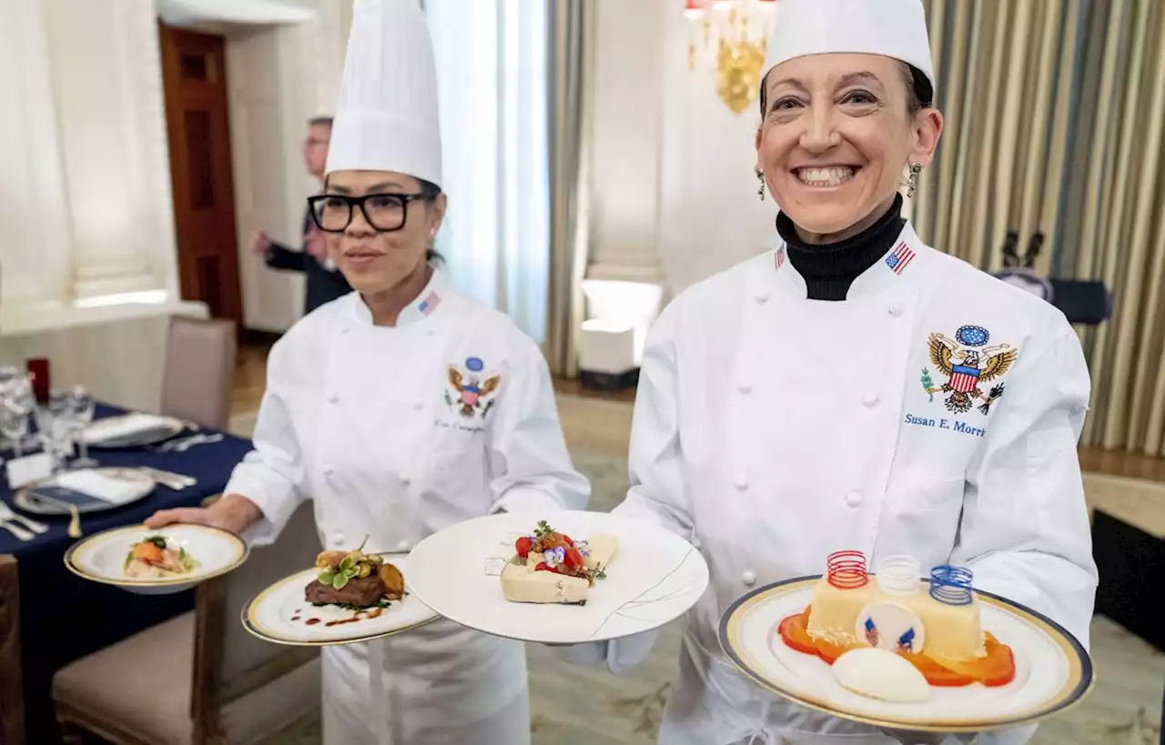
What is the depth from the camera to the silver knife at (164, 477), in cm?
196.9
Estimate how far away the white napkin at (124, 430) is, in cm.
237.8
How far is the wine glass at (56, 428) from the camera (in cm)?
205.9
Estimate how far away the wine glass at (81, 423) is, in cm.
211.1
